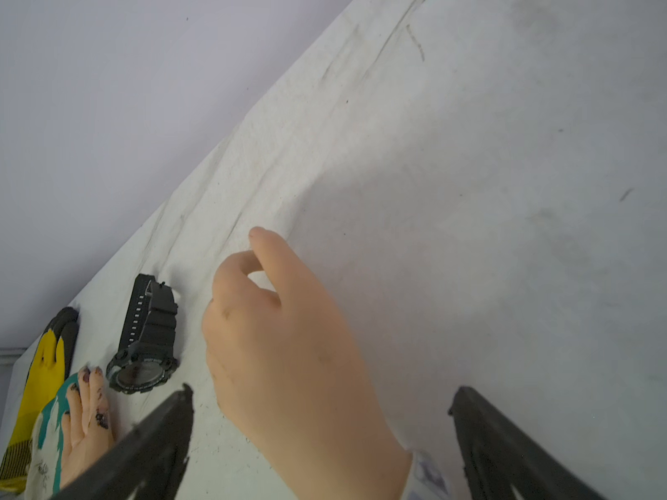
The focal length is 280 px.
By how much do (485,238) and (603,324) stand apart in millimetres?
54

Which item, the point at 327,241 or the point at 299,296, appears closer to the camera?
the point at 299,296

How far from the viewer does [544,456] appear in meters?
0.067

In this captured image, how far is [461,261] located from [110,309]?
0.460 meters

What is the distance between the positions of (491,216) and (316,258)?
112 millimetres

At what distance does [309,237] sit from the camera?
0.702 ft

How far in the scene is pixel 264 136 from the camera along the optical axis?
27.4cm

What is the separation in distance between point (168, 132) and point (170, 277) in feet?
0.522

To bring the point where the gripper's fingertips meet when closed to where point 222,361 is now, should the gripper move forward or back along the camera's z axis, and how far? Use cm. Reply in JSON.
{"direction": "forward", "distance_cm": 3.7}

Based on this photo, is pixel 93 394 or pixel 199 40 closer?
pixel 199 40

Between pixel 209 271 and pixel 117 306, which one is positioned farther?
pixel 117 306

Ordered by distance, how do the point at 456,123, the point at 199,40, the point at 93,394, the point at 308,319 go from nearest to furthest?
the point at 308,319, the point at 456,123, the point at 199,40, the point at 93,394

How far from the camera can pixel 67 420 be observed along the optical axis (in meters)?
0.314

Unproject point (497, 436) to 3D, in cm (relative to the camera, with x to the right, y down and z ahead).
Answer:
(4.1, 4.4, 7.4)

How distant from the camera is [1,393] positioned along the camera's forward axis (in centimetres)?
62.0

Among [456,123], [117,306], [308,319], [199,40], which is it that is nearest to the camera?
[308,319]

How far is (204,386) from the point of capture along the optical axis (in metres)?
0.243

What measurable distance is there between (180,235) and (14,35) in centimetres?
20.1

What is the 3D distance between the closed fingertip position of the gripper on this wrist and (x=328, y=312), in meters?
0.037

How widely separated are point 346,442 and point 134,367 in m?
0.227

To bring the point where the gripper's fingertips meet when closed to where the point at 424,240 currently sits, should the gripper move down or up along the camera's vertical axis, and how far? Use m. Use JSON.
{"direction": "up", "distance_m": 0.054}

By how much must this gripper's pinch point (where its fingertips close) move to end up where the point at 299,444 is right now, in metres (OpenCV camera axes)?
(-0.009, 0.021, 0.013)

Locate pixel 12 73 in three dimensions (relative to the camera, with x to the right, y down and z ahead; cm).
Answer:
(-28.8, -14.7, 23.2)

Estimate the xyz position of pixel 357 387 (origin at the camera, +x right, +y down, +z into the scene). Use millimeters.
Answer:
(9, 51, 114)

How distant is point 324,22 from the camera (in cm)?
27.5

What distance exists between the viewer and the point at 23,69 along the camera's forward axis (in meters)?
0.232

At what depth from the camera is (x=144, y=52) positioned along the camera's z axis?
250 millimetres
